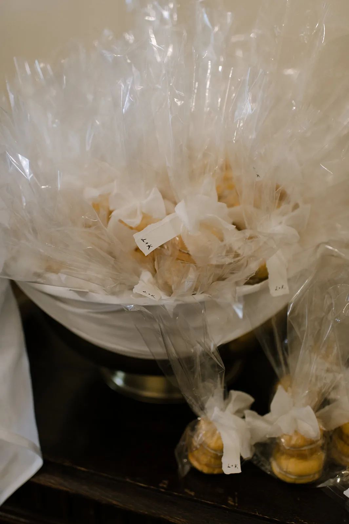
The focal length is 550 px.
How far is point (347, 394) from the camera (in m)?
0.53
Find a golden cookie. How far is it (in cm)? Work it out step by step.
Pixel: (293, 477)
Edges: (272, 470), (316, 480)
Size in pixels = √((316 − 272)² + (480 − 470)²) = 45 px
Actual size ≈ 4.4 cm
Distance = focal length × actual size / size in pixels = 550 × 4.4 / 45 = 53.8 cm
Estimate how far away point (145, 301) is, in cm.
49.7
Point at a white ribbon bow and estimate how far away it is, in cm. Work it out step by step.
Pixel: (231, 428)
Edges: (229, 392), (235, 473)
Size in pixels = √((235 − 229)² + (473 − 392)²) = 81 px
Actual size ≈ 8.0 cm
Distance = focal length × actual size / size in pixels = 550 × 8.0 / 81 = 54.3 cm
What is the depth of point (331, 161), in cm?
56.3
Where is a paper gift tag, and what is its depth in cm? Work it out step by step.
Pixel: (230, 450)
Edges: (221, 424), (233, 473)
Size in pixels = √((233 − 221)² + (473 − 424)²) = 50 px
Actual size ≈ 4.8 cm
Distance = focal length × actual size / size in pixels = 550 × 4.8 / 50 = 52.8 cm
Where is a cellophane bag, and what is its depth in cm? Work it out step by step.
Pixel: (200, 390)
Edges: (163, 305), (231, 472)
Size in pixels = √((231 − 163)² + (472 − 305)²) = 180 px
Actual size ≈ 17.9 cm
Distance = focal length × actual size / size in pixels = 550 × 17.9 / 180 = 54.7 cm
